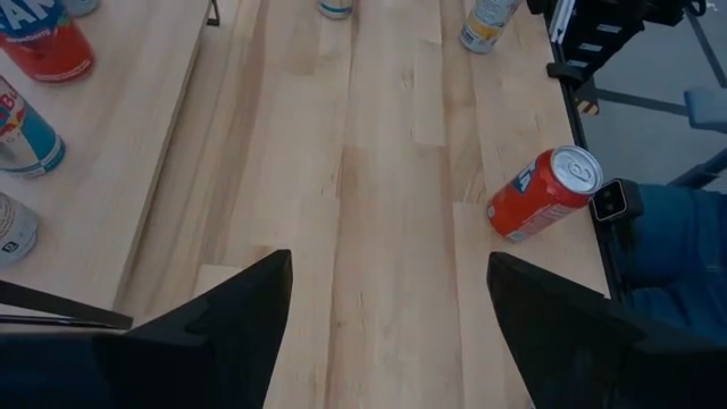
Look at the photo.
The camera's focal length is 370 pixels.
Input: Straight-line distance from the fingertips of the gripper to the blue-topped can located at (31, 142): greater than 0.2m?
Output: Yes.
Input: In the camera image, which side of the white can located at (18, 222) is the hand on: right or left?
Output: right
Input: In this photo, which way must the blue-topped can located at (31, 142) travel vertically to reach the white can located at (18, 222): up or down?
Output: down
